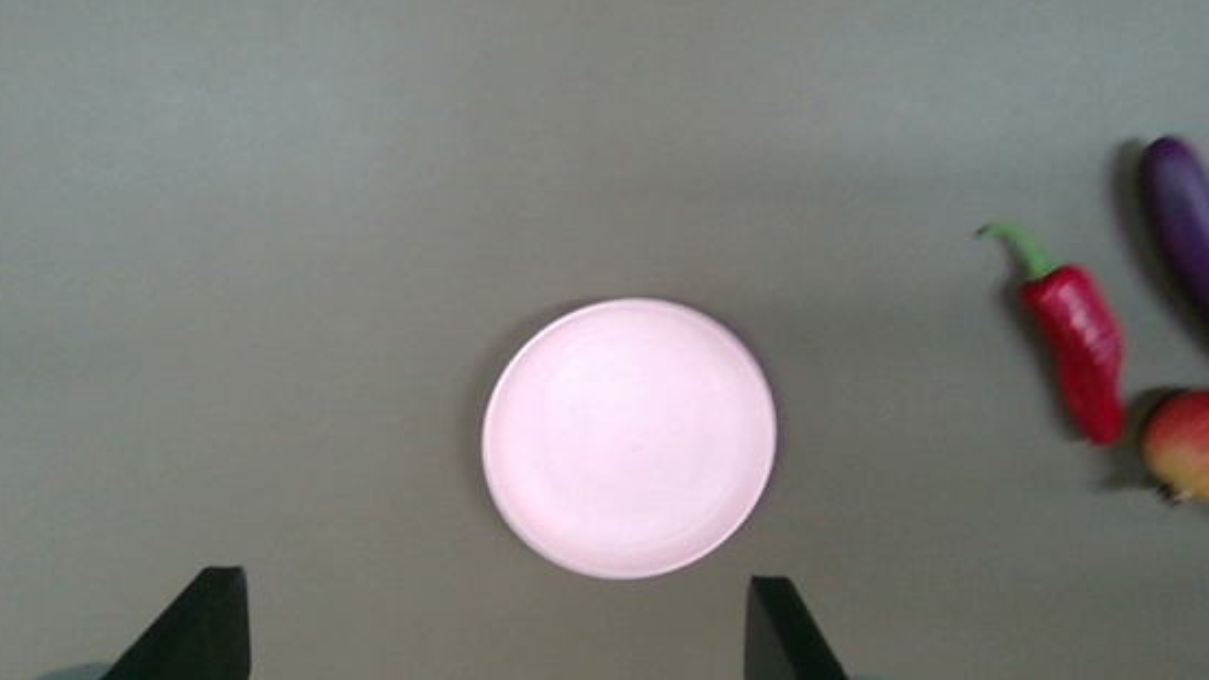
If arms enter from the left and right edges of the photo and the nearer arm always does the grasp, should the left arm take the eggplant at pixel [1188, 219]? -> no
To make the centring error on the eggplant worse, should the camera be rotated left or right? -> left
